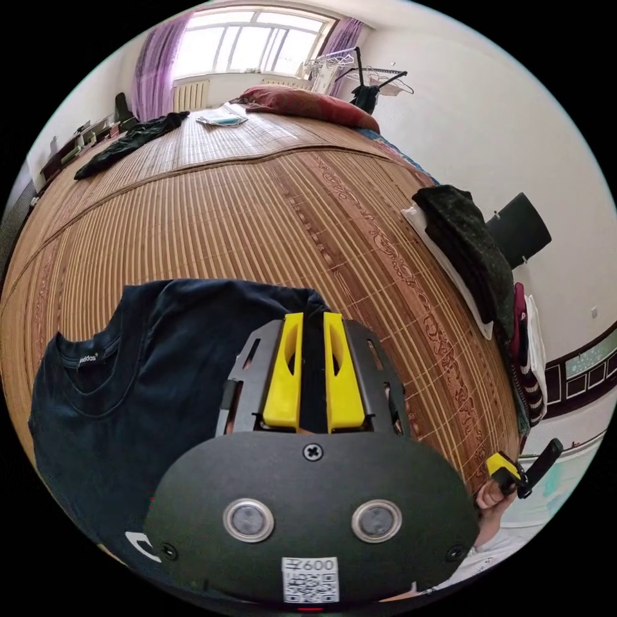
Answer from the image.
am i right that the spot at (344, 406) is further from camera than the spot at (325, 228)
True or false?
false

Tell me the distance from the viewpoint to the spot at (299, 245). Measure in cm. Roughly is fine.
28

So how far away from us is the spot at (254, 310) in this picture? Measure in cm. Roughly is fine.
21

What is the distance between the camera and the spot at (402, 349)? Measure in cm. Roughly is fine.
25

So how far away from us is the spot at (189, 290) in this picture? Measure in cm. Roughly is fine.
19

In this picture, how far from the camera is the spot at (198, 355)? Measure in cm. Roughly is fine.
18

